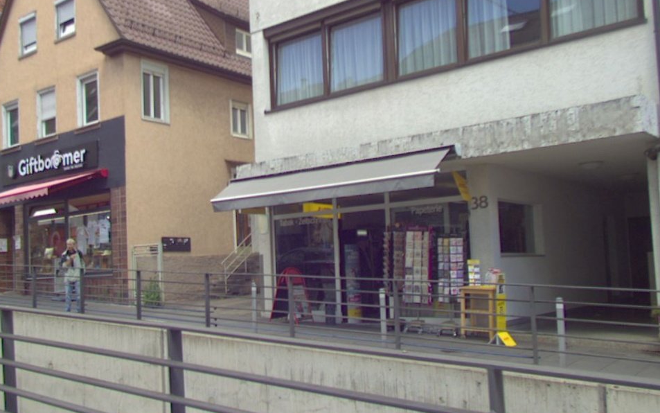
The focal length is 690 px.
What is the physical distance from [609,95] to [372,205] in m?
5.65

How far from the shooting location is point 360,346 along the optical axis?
1105 centimetres

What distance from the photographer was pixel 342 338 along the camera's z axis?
463 inches

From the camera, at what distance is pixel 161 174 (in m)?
18.5

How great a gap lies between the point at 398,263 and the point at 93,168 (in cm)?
958

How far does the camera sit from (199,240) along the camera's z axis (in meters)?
19.6

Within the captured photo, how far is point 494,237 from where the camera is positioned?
12.1 m

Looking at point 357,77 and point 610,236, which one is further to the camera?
point 610,236

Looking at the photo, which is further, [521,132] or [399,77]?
[399,77]

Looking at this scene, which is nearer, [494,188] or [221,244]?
[494,188]

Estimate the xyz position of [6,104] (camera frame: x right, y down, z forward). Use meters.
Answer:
(-10.32, -3.19, 20.97)

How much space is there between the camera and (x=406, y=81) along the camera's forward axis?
13109 millimetres

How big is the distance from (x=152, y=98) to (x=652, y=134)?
1261cm

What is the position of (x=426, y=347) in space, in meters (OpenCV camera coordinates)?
(1.46, 2.13, 10.99)

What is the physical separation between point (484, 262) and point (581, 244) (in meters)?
4.82

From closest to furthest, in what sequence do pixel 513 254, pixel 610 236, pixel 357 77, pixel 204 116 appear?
pixel 513 254 → pixel 357 77 → pixel 610 236 → pixel 204 116

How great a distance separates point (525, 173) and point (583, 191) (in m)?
3.48

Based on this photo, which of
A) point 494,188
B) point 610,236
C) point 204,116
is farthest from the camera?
point 204,116

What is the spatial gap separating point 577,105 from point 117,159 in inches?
443

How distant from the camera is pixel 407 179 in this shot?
11.0 metres

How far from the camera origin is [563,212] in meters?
15.2

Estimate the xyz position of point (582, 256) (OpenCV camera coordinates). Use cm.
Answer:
(538, 107, 1595)

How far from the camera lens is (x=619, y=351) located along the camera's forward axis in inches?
423
